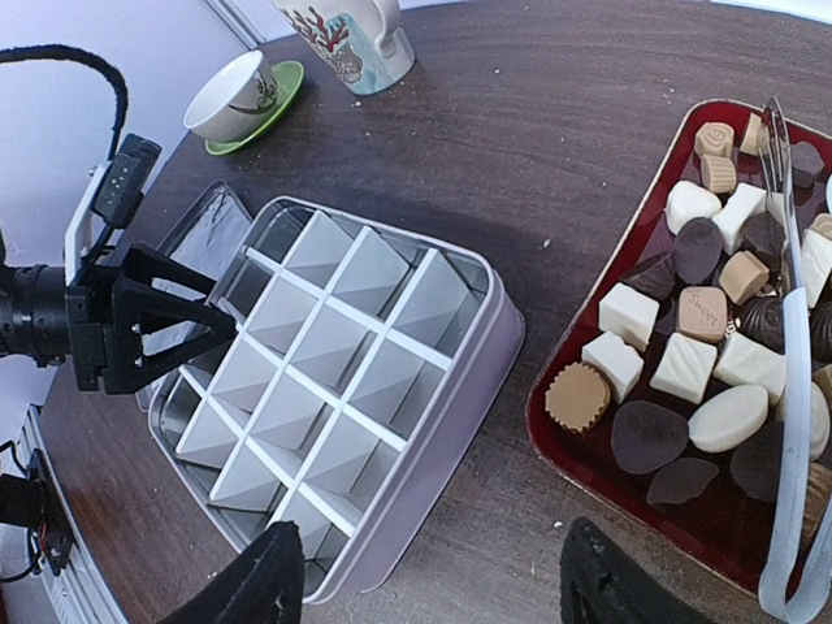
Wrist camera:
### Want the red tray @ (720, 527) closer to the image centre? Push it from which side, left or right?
right

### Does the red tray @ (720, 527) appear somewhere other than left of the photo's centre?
yes

